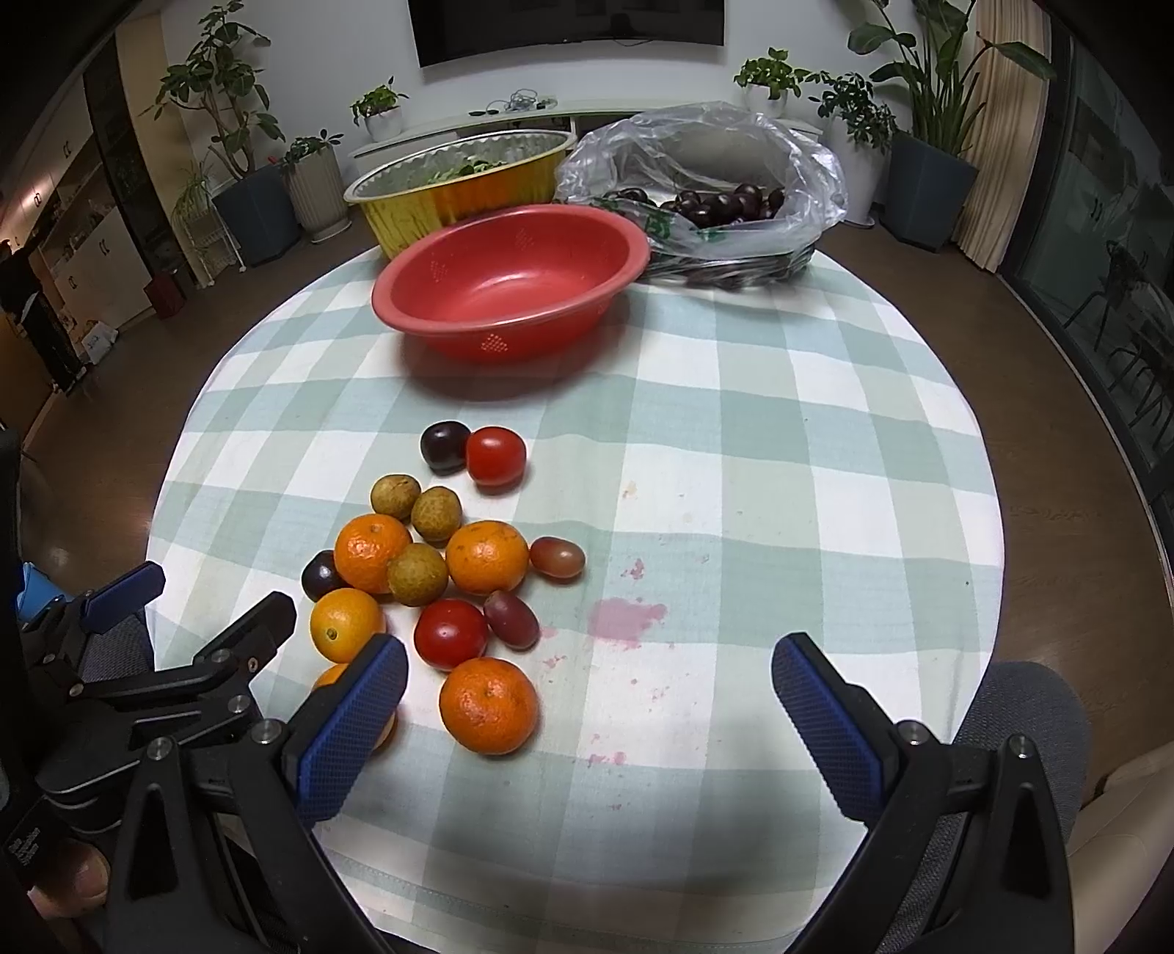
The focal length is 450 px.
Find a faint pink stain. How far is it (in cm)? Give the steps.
Pixel: (617, 621)
Edges: (623, 645), (629, 602)
Apparent size = sqrt((629 - 623)^2 + (645 - 602)^2) = 43 px
Physical size: about 2.0 cm
Depth = focal length * physical size / apparent size = 450 * 2.0 / 43 = 20.9 cm
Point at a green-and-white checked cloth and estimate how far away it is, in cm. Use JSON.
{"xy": [756, 465], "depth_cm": 23.6}
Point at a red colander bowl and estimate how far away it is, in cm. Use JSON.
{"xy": [499, 286], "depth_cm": 34.5}
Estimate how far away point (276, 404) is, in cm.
29.6
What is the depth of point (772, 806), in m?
0.14
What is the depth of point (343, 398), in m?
0.29
